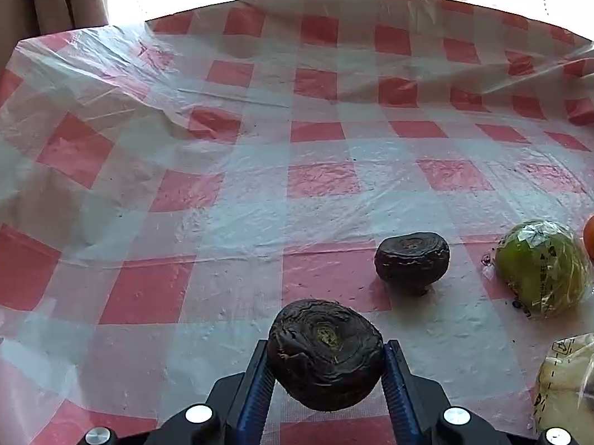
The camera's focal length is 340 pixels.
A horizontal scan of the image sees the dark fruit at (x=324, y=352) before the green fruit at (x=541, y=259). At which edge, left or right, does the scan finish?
right
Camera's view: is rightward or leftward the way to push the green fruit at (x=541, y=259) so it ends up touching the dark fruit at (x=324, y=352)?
leftward
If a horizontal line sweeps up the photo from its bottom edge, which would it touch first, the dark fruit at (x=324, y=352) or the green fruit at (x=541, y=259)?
the dark fruit
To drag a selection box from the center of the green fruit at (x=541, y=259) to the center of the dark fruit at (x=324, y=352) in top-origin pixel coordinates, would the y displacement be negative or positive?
positive
